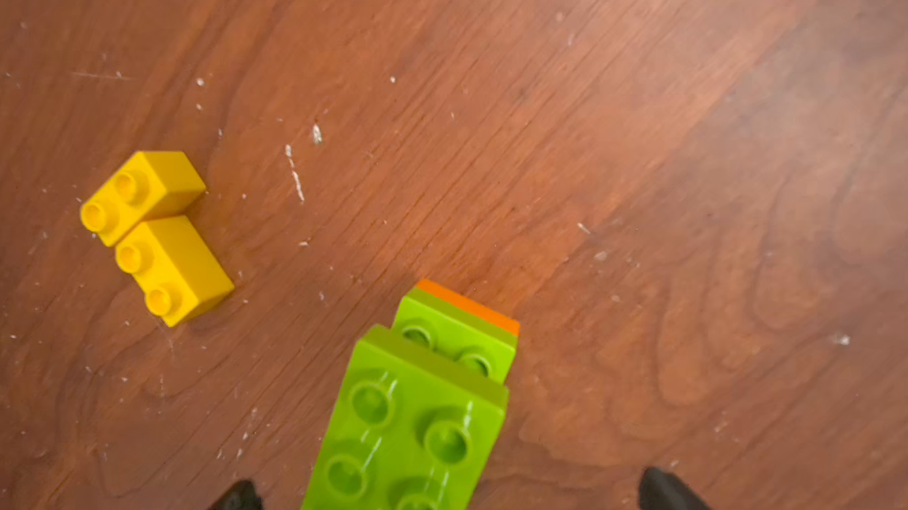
Please give the horizontal and the vertical move that line up the jaws with the long lime green brick at (416, 425). In meters, please. Answer: Left by 0.009 meters, then up by 0.008 meters
Sideways distance, fingertips to the yellow lego brick at (157, 183) (meters)? Answer: Left by 0.101 meters
How much farther forward along the tool axis is the yellow lego brick at (157, 183) than the fingertips (meters)? Answer: 0.082 meters
